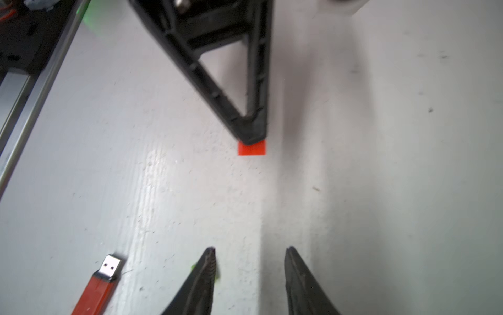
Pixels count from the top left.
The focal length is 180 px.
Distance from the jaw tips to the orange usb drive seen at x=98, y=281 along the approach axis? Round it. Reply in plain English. Looks like 2cm.
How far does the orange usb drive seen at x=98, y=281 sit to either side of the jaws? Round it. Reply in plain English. 12cm to the left, more or less.
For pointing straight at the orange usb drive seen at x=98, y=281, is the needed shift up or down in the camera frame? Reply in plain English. Move the hand down.
